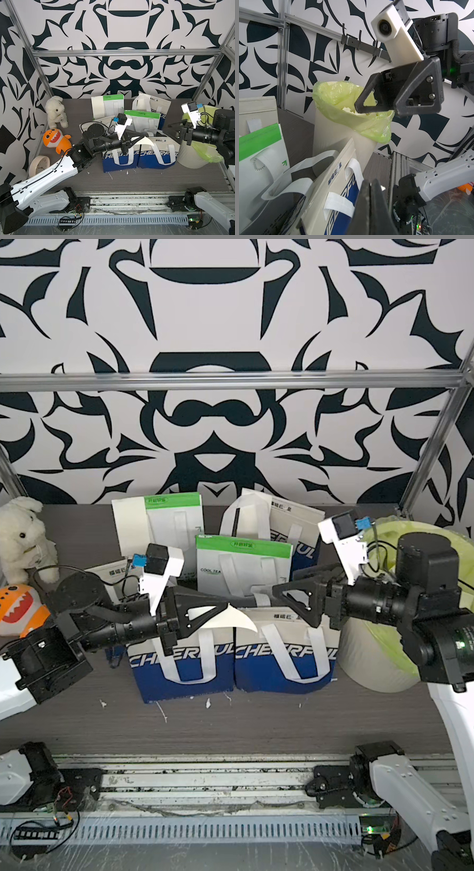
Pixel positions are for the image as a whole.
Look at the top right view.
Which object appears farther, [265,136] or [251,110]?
[251,110]

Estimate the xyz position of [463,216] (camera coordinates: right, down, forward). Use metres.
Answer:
(0.442, 0.383, 0.515)

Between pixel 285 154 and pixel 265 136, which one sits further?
pixel 285 154

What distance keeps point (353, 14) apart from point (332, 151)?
0.554 m

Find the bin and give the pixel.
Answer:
[339,129]

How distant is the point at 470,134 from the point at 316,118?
26.99 inches

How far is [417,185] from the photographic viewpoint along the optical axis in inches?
15.28

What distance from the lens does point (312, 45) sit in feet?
2.197

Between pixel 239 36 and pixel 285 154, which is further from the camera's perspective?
pixel 239 36

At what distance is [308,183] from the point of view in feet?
0.756

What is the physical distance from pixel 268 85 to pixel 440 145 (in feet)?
3.142

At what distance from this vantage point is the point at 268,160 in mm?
256

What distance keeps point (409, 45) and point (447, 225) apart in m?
0.617

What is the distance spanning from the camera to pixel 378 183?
0.289 feet

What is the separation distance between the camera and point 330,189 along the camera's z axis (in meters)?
0.245

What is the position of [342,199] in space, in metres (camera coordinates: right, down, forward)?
(-0.025, 0.146, 0.259)

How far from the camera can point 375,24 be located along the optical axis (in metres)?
0.176

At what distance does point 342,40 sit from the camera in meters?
0.573
